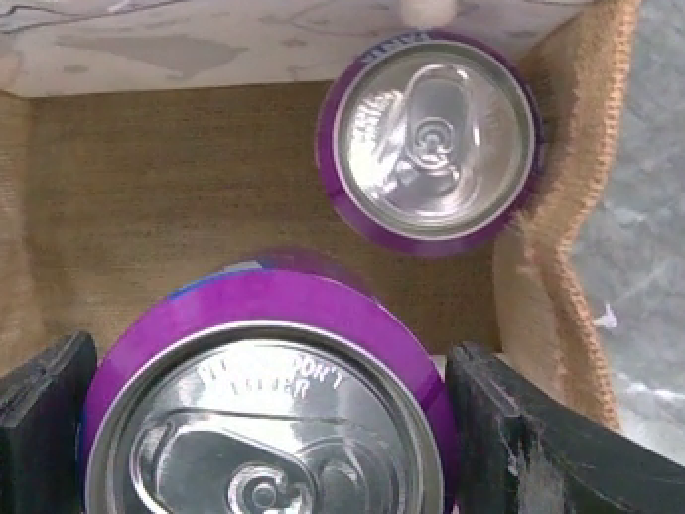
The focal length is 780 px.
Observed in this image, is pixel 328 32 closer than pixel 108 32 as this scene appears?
No

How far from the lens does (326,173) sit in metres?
0.22

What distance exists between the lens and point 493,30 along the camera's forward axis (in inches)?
8.23

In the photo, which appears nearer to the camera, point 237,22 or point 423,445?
point 423,445

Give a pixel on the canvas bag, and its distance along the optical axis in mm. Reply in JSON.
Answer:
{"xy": [155, 165], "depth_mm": 328}

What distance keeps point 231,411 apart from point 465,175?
116mm

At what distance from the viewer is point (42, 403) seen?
0.11 metres

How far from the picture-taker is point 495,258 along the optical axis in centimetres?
29.4

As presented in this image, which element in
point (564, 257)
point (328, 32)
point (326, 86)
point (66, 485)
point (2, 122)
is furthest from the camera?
point (326, 86)

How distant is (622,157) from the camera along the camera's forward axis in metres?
0.33

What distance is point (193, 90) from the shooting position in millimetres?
325

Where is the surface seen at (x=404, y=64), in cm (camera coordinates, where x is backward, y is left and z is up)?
(-21.2, -1.6, 5.2)

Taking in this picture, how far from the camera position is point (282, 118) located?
1.066 ft

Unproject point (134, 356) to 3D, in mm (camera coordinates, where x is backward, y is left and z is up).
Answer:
(-120, 32, -15)

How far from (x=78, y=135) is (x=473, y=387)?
0.25 metres

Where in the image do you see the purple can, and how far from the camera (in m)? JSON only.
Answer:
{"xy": [255, 473], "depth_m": 0.119}

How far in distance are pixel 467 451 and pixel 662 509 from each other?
6.2cm

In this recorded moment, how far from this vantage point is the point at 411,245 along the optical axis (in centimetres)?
22.1

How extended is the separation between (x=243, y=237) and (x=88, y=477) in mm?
216
